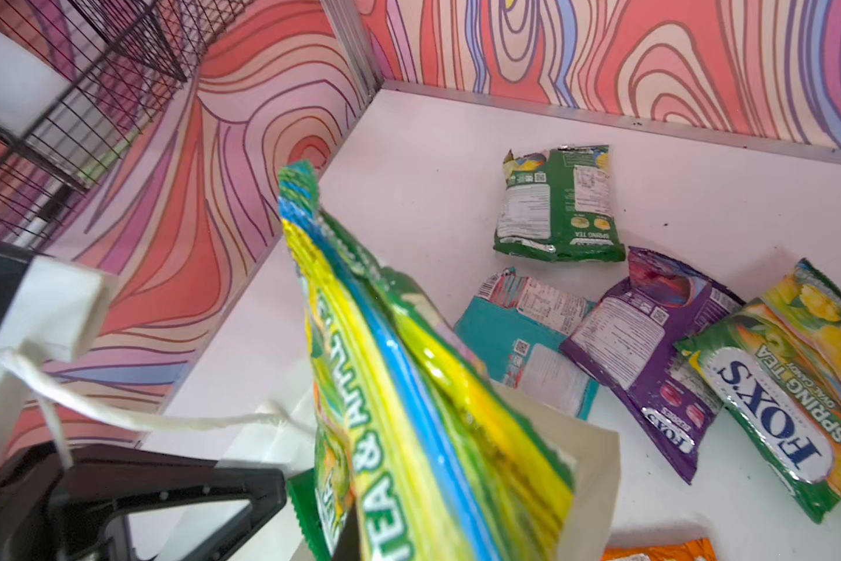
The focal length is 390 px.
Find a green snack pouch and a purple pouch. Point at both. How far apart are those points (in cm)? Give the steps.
Green snack pouch: pixel (556, 206), depth: about 43.8 cm
Purple pouch: pixel (665, 302), depth: about 34.6 cm
Gap in the image plane: about 11.1 cm
Depth gap = 43.8 - 34.6 = 9.2 cm
Total distance = sqrt(gap in the image plane^2 + depth gap^2) = sqrt(11.1^2 + 9.2^2) = 14.4 cm
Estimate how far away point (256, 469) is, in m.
0.17
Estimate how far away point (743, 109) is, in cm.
45.1
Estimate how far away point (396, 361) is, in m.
0.07
